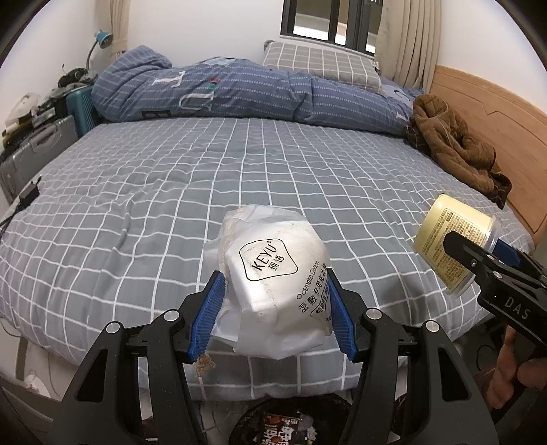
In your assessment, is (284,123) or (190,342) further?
(284,123)

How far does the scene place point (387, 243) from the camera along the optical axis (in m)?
0.284

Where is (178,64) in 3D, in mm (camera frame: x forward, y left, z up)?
(891, 556, 952)

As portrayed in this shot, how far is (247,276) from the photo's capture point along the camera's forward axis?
9.2 cm

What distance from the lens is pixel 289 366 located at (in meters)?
0.166

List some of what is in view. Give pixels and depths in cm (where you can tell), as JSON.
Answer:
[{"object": "folded blue quilt", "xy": [222, 92], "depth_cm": 68.8}, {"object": "black charger", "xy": [29, 195]}, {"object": "brown garment", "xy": [455, 144]}, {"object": "pillow", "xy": [321, 63], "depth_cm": 80.4}, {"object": "grey checked bed sheet", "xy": [205, 178], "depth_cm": 37.5}]

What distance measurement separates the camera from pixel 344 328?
75 millimetres

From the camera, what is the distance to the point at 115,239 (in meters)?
0.235

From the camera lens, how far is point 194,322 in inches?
2.83

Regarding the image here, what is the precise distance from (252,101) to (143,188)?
58.2 centimetres

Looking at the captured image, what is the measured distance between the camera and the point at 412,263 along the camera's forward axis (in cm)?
25.7

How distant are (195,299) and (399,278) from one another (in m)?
0.245

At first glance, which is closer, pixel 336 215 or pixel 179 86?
pixel 336 215

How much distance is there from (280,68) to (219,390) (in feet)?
3.621

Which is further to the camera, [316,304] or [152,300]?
[152,300]

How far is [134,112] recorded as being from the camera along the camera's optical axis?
0.708m

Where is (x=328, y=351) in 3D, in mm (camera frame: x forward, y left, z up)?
(173, -55, -123)

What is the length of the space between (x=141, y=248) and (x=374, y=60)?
1584 millimetres
